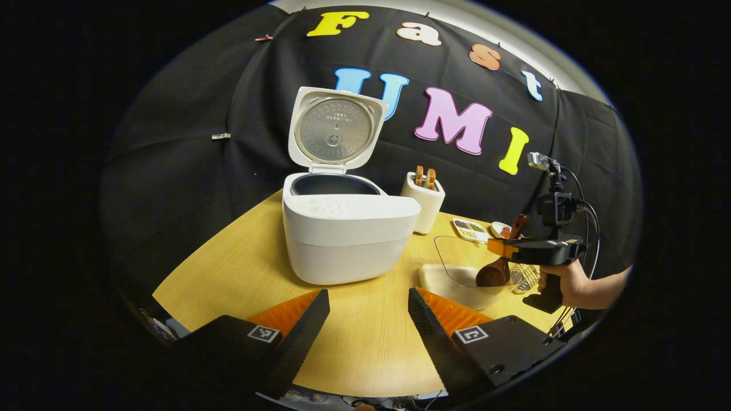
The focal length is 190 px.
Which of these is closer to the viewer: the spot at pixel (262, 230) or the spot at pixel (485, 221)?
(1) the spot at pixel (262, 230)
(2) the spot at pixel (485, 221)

1

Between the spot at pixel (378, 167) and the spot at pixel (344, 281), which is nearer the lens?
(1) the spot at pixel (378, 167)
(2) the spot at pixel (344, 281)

2

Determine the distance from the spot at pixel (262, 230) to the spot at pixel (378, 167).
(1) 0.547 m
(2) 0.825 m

1

